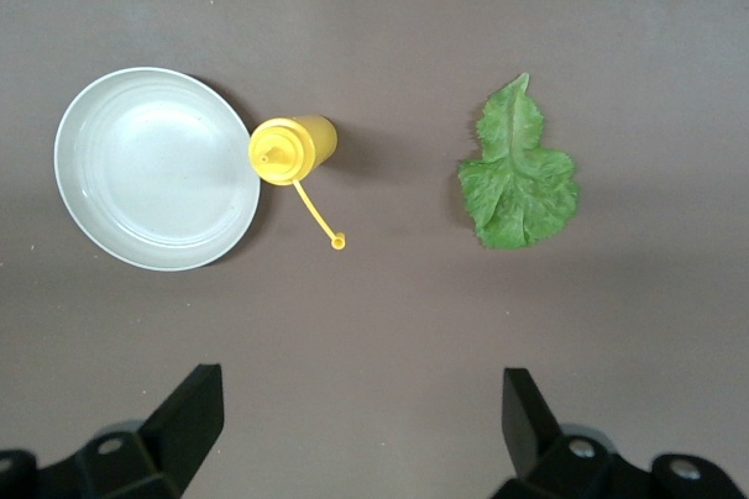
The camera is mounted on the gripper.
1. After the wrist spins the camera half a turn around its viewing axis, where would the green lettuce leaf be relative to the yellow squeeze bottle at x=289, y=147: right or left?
left
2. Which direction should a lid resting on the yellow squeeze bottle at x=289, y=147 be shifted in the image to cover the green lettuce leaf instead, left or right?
right
